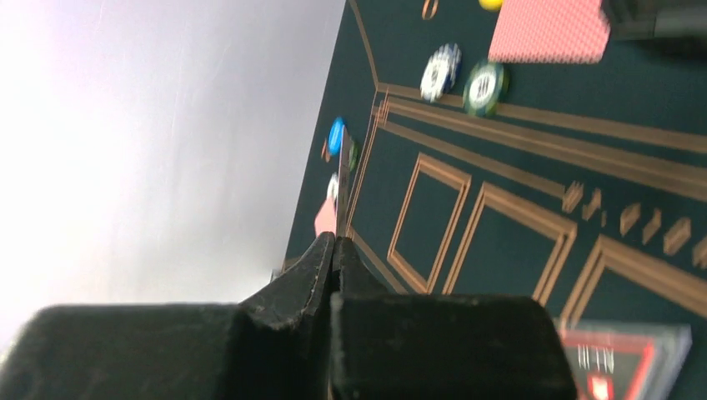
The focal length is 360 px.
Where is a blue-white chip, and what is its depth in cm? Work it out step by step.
Position in the image: (440, 74)
Edge pixels: (429, 101), (453, 43)
Apparent size = sqrt((453 - 429)**2 + (101 - 43)**2) = 63 px
Physical size ~ 5.2 cm
Depth = focal length * physical size / apparent size = 360 * 5.2 / 63 = 29.7 cm
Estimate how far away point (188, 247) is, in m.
0.695
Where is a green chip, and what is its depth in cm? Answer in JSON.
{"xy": [487, 83], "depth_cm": 26.5}
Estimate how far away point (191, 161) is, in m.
0.633
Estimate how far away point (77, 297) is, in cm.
66.0
